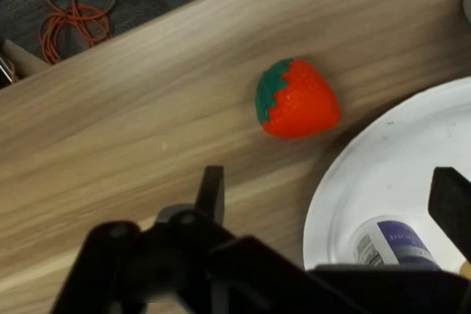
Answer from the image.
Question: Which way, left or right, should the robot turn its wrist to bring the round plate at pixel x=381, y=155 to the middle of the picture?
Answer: right

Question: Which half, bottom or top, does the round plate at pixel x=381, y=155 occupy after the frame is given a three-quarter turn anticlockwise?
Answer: bottom

